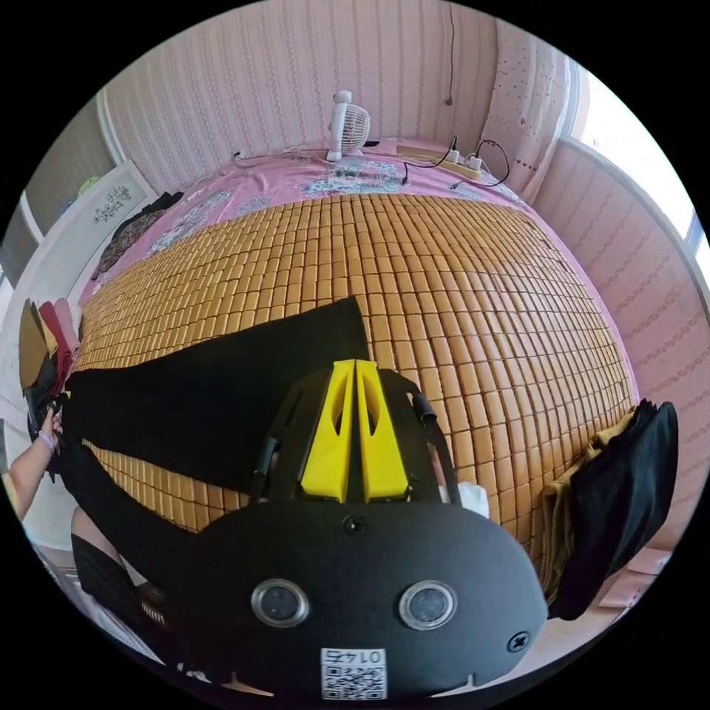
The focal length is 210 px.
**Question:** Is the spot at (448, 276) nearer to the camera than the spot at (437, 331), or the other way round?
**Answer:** the spot at (437, 331)

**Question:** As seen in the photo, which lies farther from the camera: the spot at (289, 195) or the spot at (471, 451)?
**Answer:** the spot at (289, 195)

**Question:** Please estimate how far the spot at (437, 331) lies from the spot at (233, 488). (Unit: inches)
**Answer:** 11.0 in

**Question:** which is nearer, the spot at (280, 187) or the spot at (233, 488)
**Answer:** the spot at (233, 488)

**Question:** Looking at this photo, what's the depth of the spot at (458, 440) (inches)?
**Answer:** 7.0 in

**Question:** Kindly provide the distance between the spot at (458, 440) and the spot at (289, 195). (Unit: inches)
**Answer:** 24.0 in

